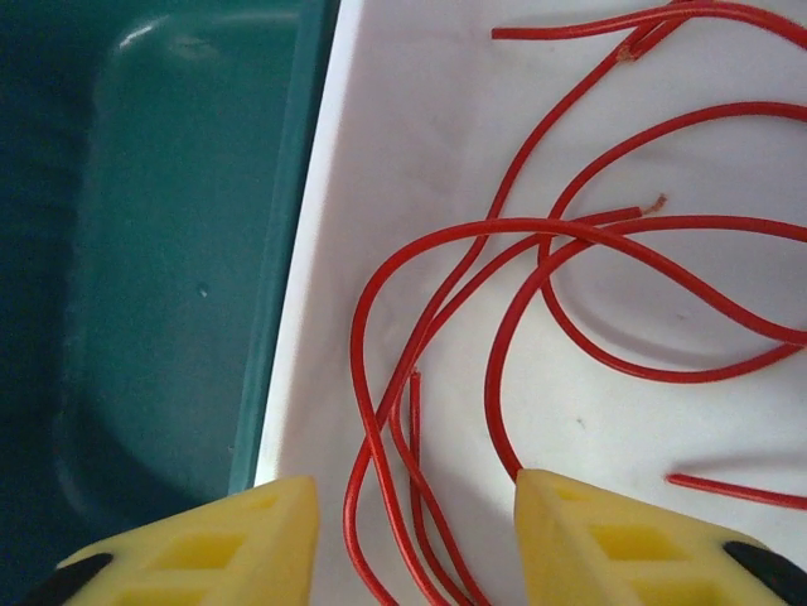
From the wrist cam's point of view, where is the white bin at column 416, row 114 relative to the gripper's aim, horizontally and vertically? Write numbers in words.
Right by zero centimetres, up by six centimetres
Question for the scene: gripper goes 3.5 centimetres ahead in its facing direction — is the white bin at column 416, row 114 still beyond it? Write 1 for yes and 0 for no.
1
